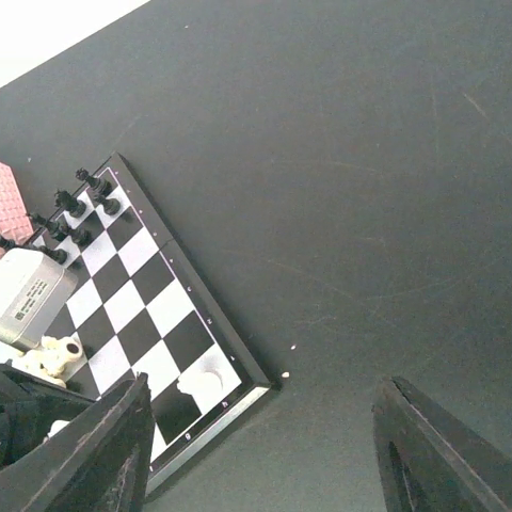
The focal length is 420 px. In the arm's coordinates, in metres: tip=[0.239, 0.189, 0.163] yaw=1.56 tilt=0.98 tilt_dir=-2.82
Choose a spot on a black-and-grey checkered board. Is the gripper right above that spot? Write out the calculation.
Black-and-grey checkered board: at (138, 314)
Where the gripper would land: (389, 432)
Error right in the picture: about -0.169 m
Error up in the picture: about 0.085 m
Picture right, in the arm's axes = (cos(yaw), sin(yaw)) = (cos(1.56), sin(1.56)) = (0.011, 1.000)
Picture up, in the arm's axes = (-sin(yaw), cos(yaw)) = (-1.000, 0.011)
Move = error right * picture right + error up * picture up = -0.169 * (0.011, 1.000) + 0.085 * (-1.000, 0.011) = (-0.087, -0.168) m
New position = tip + move = (0.239, 0.189) + (-0.087, -0.168) = (0.152, 0.021) m
Distance to move = sqrt((-0.087)^2 + (-0.168)^2) = 0.189 m
Lined up (within 0.02 m)? 0.189 >= 0.02, so no
